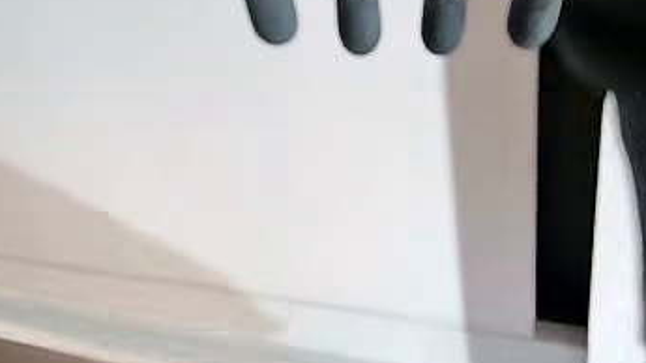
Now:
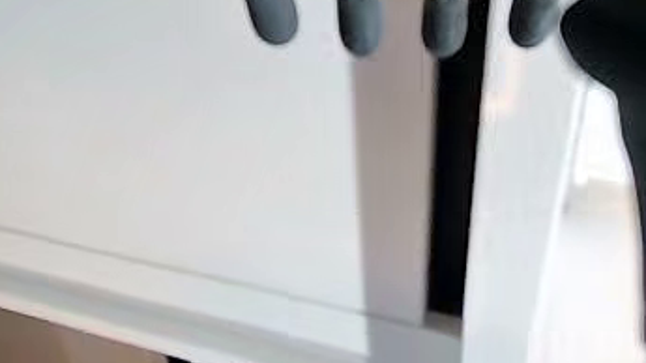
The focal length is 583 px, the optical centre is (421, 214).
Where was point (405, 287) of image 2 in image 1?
[512, 299]
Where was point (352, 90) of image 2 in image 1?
[443, 72]
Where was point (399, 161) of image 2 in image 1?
[500, 147]
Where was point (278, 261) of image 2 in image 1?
[363, 279]
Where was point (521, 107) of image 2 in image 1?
out of view
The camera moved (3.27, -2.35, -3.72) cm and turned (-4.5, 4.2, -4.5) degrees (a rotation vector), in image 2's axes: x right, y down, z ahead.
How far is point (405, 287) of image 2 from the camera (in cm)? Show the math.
Same point in image 1: (512, 299)
Lens distortion: small
With the camera's turn undone = (512, 299) rotated by (4.5, -4.2, 4.5) degrees = (463, 257)
Parallax in x = 463 − 405 = 58 px
Pixels from centre = 463 − 421 = 42 px
Depth = (focal length × move right − pixels from centre × move ahead) / parallax = (583 × 3.27 − 42 × (-3.72)) / 58 = (1906.41 − (-156.24)) / 58 = 2062.65 / 58 = 35.6 cm
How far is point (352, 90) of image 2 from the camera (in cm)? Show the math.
Same point in image 1: (443, 72)
Lens distortion: small
With the camera's turn undone = (443, 72) rotated by (4.5, -4.2, 4.5) degrees = (413, 23)
Parallax in y = 23 − 90 = -67 px
Pixels from centre = 23 − 214 = -191 px
Depth = (focal length × move down − pixels from centre × move ahead) / parallax = (583 × (-2.35) − (-191) × (-3.72)) / (-67) = (-1370.05 − 710.52) / (-67) = -2080.57 / (-67) = 31.1 cm
